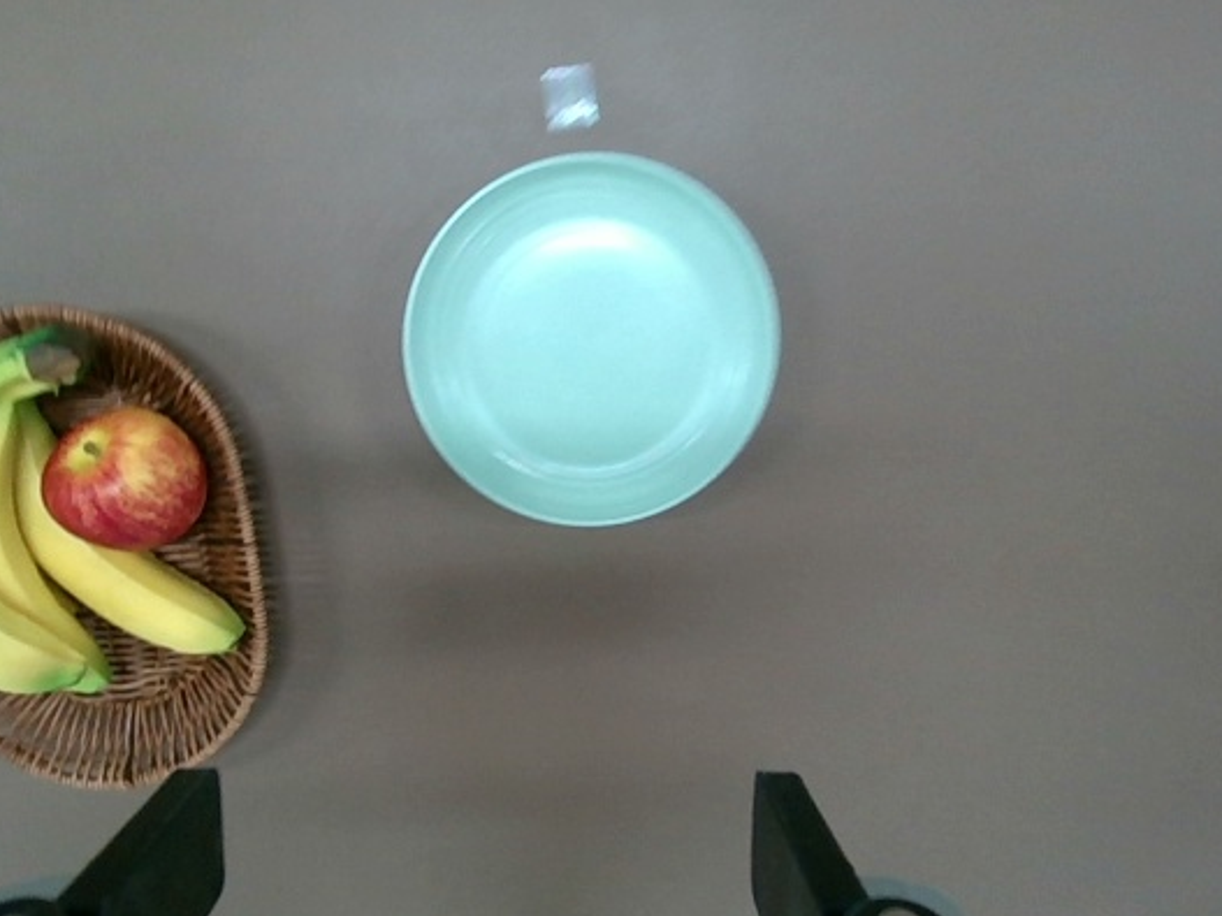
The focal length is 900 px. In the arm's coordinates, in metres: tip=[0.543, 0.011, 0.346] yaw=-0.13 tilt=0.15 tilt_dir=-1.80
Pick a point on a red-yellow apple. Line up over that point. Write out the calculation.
Red-yellow apple: at (126, 485)
Where the gripper would land: (537, 416)
Offset right in the image ≈ -0.206 m
Offset up in the image ≈ -0.019 m
Image right, in the arm's axes = (cos(yaw), sin(yaw)) = (cos(-0.13), sin(-0.13)) = (0.992, -0.130)
Image up, in the arm's axes = (-sin(yaw), cos(yaw)) = (0.130, 0.992)
Move = offset right · image right + offset up · image up = -0.206 · (0.992, -0.130) + (-0.019) · (0.130, 0.992) = (-0.207, 0.008) m
New position = tip + move = (0.543, 0.011) + (-0.207, 0.008) = (0.336, 0.019) m
Distance to move = √((-0.207)² + 0.008²) = 0.207 m
Lined up to begin with (within 0.02 m)? 0.207 ≥ 0.02, so no
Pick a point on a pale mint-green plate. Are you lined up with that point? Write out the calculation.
Pale mint-green plate: at (590, 346)
Where the gripper would land: (537, 416)
Offset right in the image ≈ 0.030 m
Offset up in the image ≈ 0.039 m
Image right, in the arm's axes = (cos(yaw), sin(yaw)) = (cos(-0.13), sin(-0.13)) = (0.992, -0.130)
Image up, in the arm's axes = (-sin(yaw), cos(yaw)) = (0.130, 0.992)
Move = offset right · image right + offset up · image up = 0.030 · (0.992, -0.130) + 0.039 · (0.130, 0.992) = (0.035, 0.035) m
New position = tip + move = (0.543, 0.011) + (0.035, 0.035) = (0.578, 0.046) m
Distance to move = √(0.035² + 0.035²) = 0.049 m
Lined up (within 0.02 m)? 0.049 ≥ 0.02, so no
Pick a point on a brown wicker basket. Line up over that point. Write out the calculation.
Brown wicker basket: at (172, 708)
Where the gripper would land: (537, 416)
Offset right in the image ≈ -0.218 m
Offset up in the image ≈ -0.168 m
Image right, in the arm's axes = (cos(yaw), sin(yaw)) = (cos(-0.13), sin(-0.13)) = (0.992, -0.130)
Image up, in the arm's axes = (-sin(yaw), cos(yaw)) = (0.130, 0.992)
Move = offset right · image right + offset up · image up = -0.218 · (0.992, -0.130) + (-0.168) · (0.130, 0.992) = (-0.238, -0.138) m
New position = tip + move = (0.543, 0.011) + (-0.238, -0.138) = (0.305, -0.127) m
Distance to move = √((-0.238)² + (-0.138)²) = 0.275 m
Lined up to begin with (within 0.02 m)? 0.275 ≥ 0.02, so no
